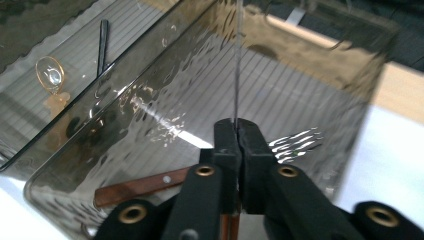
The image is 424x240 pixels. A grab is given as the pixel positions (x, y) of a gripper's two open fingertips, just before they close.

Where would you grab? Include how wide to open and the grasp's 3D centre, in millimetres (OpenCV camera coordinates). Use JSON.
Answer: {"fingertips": [[224, 82], [248, 83]], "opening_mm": 27, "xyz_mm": [27, -41, 244]}

